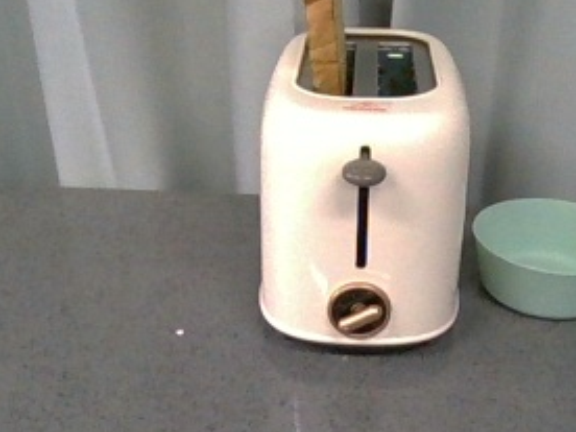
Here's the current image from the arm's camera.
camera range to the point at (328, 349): 55.7cm
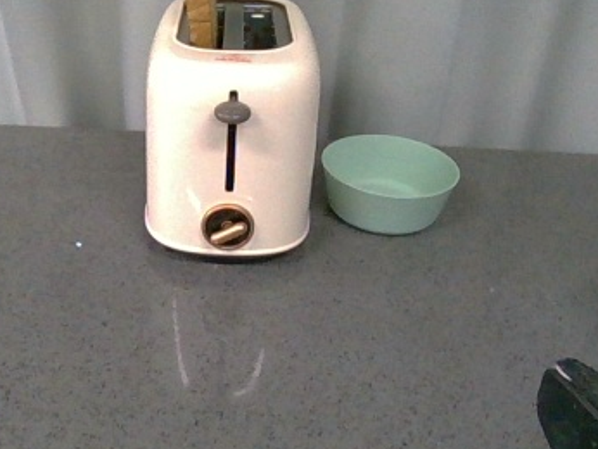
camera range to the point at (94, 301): 49.8cm
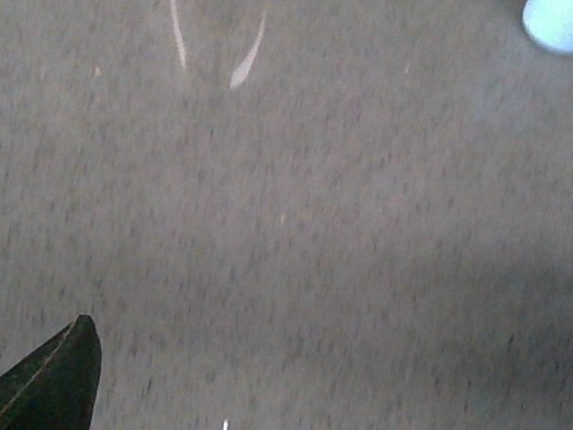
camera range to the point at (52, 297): 30.8cm
